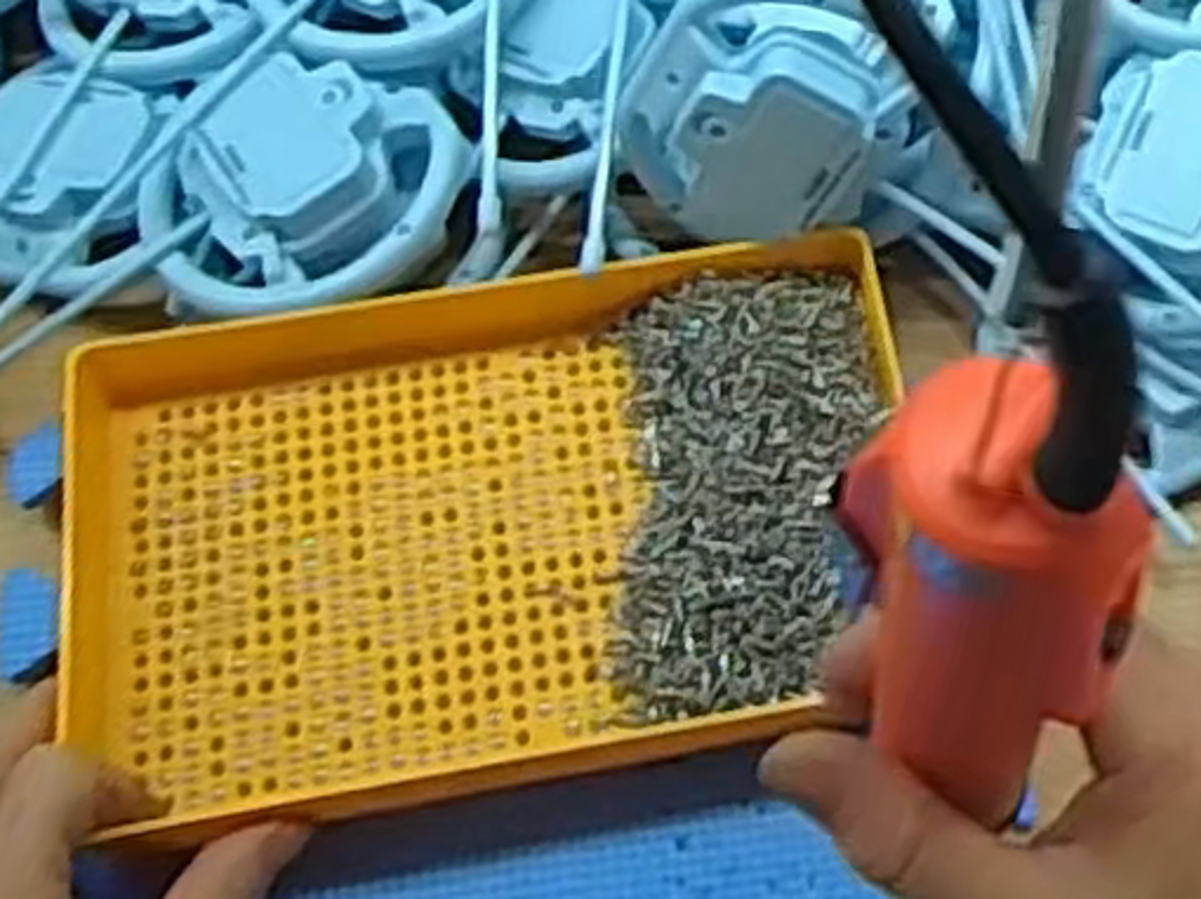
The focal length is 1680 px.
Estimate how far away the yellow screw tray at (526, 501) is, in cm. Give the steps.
Edges: (58, 523), (899, 395)
Physical size ~ 25.0 cm
Apparent size = sqrt((899 - 58)**2 + (523 - 395)**2) = 851 px
Distance from the camera = focal length * physical size / apparent size = 1680 * 25.0 / 851 = 49.4 cm
